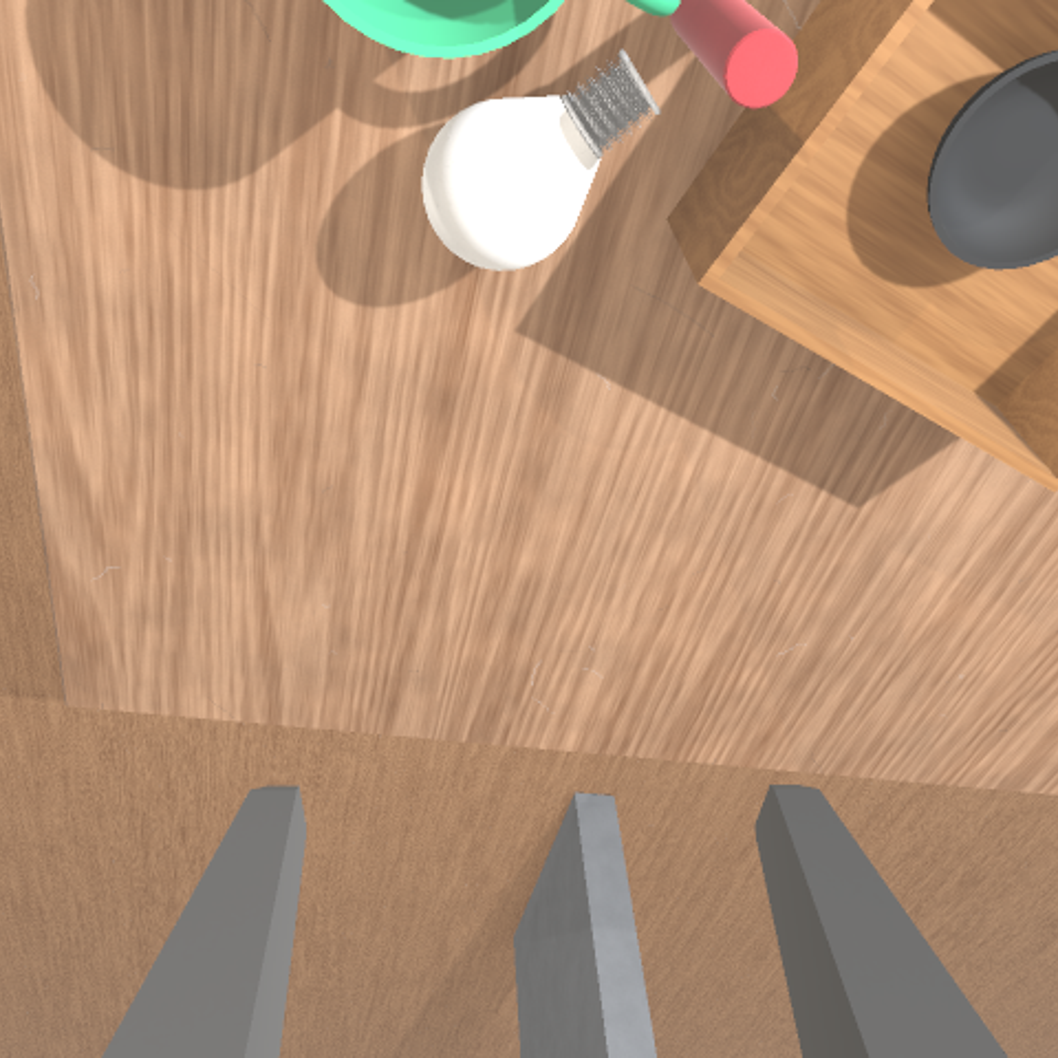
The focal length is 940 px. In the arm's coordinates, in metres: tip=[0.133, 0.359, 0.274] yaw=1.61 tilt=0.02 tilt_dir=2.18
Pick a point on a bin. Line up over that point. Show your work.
Bin: at (880, 254)
Where the gripper would land: (478, 163)
Offset right in the picture ≈ 0.173 m
Offset up in the picture ≈ -0.052 m
Picture right, in the arm's axes = (cos(yaw), sin(yaw)) = (cos(1.61), sin(1.61)) = (-0.039, 0.999)
Picture up, in the arm's axes = (-sin(yaw), cos(yaw)) = (-0.999, -0.039)
Move = offset right * picture right + offset up * picture up = 0.173 * (-0.039, 0.999) + (-0.052) * (-0.999, -0.039) = (0.045, 0.175) m
Goal = tip + move = (0.133, 0.359) + (0.045, 0.175) = (0.178, 0.534) m
Length of the move = sqrt(0.045^2 + 0.175^2) = 0.181 m
Already lined up (within 0.02 m)? 0.181 >= 0.02, so no
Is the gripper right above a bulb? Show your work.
Bulb: at (525, 168)
Where the gripper would land: (478, 163)
Offset right in the picture ≈ 0.016 m
Offset up in the picture ≈ -0.001 m
Picture right, in the arm's axes = (cos(yaw), sin(yaw)) = (cos(1.61), sin(1.61)) = (-0.039, 0.999)
Picture up, in the arm's axes = (-sin(yaw), cos(yaw)) = (-0.999, -0.039)
Move = offset right * picture right + offset up * picture up = 0.016 * (-0.039, 0.999) + (-0.001) * (-0.999, -0.039) = (0.000, 0.016) m
Goal = tip + move = (0.133, 0.359) + (0.000, 0.016) = (0.133, 0.375) m
Length of the move = sqrt(0.000^2 + 0.016^2) = 0.016 m
Lined up (within 0.02 m)? 0.016 < 0.02, so yes
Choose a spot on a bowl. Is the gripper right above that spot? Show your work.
Bowl: at (1041, 157)
Where the gripper would land: (478, 163)
Offset right in the picture ≈ 0.224 m
Offset up in the picture ≈ -0.009 m
Picture right, in the arm's axes = (cos(yaw), sin(yaw)) = (cos(1.61), sin(1.61)) = (-0.039, 0.999)
Picture up, in the arm's axes = (-sin(yaw), cos(yaw)) = (-0.999, -0.039)
Move = offset right * picture right + offset up * picture up = 0.224 * (-0.039, 0.999) + (-0.009) * (-0.999, -0.039) = (0.000, 0.224) m
Goal = tip + move = (0.133, 0.359) + (0.000, 0.224) = (0.133, 0.583) m
Length of the move = sqrt(0.000^2 + 0.224^2) = 0.224 m
Lined up (within 0.02 m)? 0.224 >= 0.02, so no
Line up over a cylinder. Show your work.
Cylinder: at (739, 49)
Where the gripper would land: (478, 163)
Offset right in the picture ≈ 0.073 m
Offset up in the picture ≈ 0.044 m
Picture right, in the arm's axes = (cos(yaw), sin(yaw)) = (cos(1.61), sin(1.61)) = (-0.039, 0.999)
Picture up, in the arm's axes = (-sin(yaw), cos(yaw)) = (-0.999, -0.039)
Move = offset right * picture right + offset up * picture up = 0.073 * (-0.039, 0.999) + 0.044 * (-0.999, -0.039) = (-0.047, 0.071) m
Goal = tip + move = (0.133, 0.359) + (-0.047, 0.071) = (0.086, 0.430) m
Length of the move = sqrt((-0.047)^2 + 0.071^2) = 0.085 m
Already lined up (within 0.02 m)? 0.085 >= 0.02, so no
